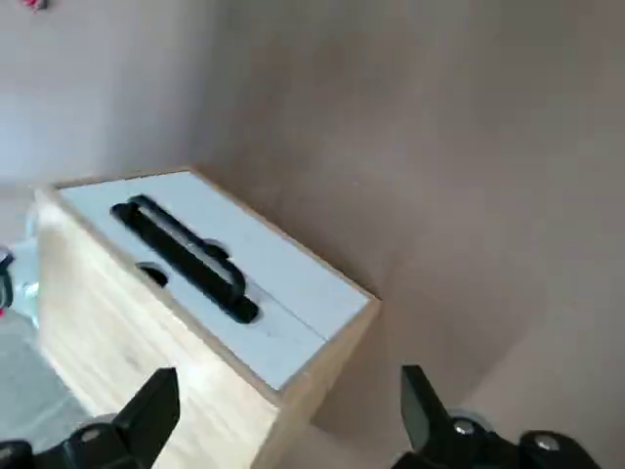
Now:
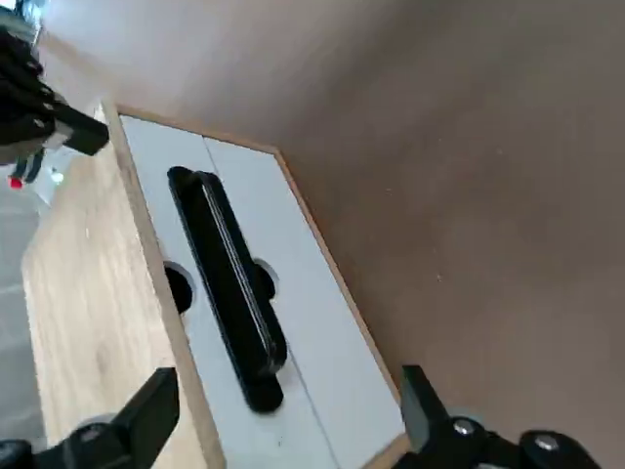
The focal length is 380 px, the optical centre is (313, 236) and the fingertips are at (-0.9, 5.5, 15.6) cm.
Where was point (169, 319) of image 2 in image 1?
[157, 293]
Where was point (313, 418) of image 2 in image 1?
[288, 313]
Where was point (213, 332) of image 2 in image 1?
[192, 291]
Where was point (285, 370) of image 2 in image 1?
[255, 294]
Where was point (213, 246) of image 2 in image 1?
[166, 241]
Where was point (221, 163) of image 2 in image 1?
[149, 190]
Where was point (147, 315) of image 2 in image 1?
[141, 300]
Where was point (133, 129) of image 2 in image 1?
[72, 195]
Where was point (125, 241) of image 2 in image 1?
[103, 265]
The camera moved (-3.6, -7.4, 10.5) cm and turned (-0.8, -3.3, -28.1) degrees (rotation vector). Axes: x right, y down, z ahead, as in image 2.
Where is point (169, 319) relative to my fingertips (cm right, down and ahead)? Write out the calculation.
Match in image 1: (157, 293)
Lens distortion: small
Without the rotation = (157, 293) rotated by (0.8, 3.3, 28.1) degrees = (174, 213)
Disparity in y = 213 − 319 = -106 px
Pixels from centre = 213 − 236 = -23 px
Depth = (focal length × move down − pixels from centre × move ahead) ÷ disparity = (380 × (-7.4) − (-23) × 10.5) ÷ (-106) = (-2812 − (-241.5)) ÷ (-106) = -2570.5 ÷ (-106) = 24.2 cm
Right of the camera ≈ -9.3 cm
Down from the camera ≈ 5.4 cm
From the fingertips = (right, down, depth) − fingertips = (-9.3, 5.4, 24.2) − (-0.9, 5.5, 15.6) = (-8.4, -0.1, 8.6) cm
Between the fingers? no
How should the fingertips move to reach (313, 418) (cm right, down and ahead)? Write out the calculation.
Match in image 1: (288, 313)
Lens distortion: small
Without the rotation = (288, 313) rotated by (0.8, 3.3, 28.1) degrees = (277, 292)
Disparity in y = 292 − 418 = -126 px
Pixels from centre = 292 − 236 = 56 px
Depth = (focal length × move down − pixels from centre × move ahead) ÷ disparity = (380 × (-7.4) − 56 × 10.5) ÷ (-126) = (-2812 − 588) ÷ (-126) = -3400 ÷ (-126) = 27.0 cm
Right of the camera ≈ 0.0 cm
Down from the camera ≈ 13.1 cm
From the fingertips = (right, down, depth) − fingertips = (0.0, 13.1, 27.0) − (-0.9, 5.5, 15.6) = (0.9, 7.6, 11.4) cm
Between the fingers? no
